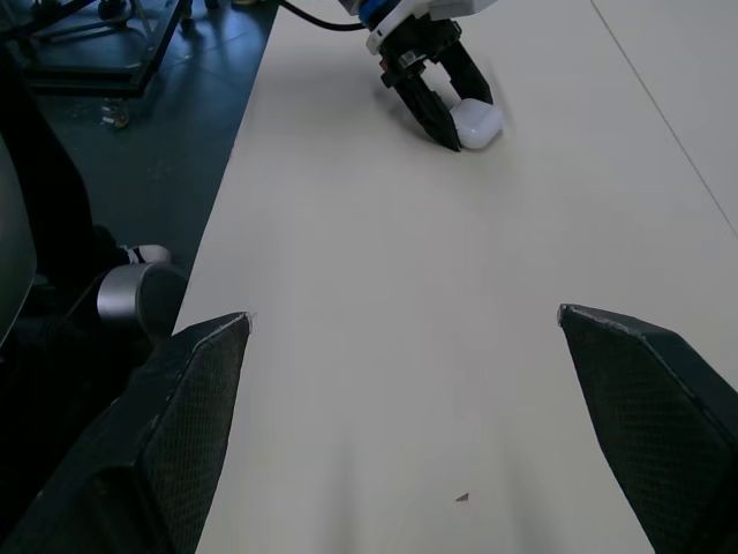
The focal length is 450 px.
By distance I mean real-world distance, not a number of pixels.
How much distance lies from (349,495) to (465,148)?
0.918 feet

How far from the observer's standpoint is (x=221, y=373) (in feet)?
0.276

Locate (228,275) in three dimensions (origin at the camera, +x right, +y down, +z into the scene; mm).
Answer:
(-93, -2, 296)

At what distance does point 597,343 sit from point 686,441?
0.027 m

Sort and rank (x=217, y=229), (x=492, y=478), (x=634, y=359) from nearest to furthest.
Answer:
(x=634, y=359) → (x=492, y=478) → (x=217, y=229)

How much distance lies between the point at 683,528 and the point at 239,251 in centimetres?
28.4

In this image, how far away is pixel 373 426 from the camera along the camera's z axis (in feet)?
0.778

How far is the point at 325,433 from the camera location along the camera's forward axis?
234 millimetres

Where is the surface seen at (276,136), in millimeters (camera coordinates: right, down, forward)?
(-79, -118, 374)

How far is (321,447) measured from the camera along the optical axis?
0.230m

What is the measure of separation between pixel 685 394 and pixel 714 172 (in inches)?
16.01

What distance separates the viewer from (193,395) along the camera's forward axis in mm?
70

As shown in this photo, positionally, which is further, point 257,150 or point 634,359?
point 257,150

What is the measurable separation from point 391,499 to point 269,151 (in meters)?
0.271

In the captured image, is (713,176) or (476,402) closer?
(476,402)

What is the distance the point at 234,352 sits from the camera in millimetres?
93

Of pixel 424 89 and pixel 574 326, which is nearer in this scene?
pixel 574 326

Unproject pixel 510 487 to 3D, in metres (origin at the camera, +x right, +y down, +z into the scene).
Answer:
(0.069, 0.103, 0.220)

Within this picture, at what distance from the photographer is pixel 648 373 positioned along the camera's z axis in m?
0.072

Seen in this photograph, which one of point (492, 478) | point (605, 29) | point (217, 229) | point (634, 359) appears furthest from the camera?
point (605, 29)

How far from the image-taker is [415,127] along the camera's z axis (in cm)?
38.8

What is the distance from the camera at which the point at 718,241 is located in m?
0.329
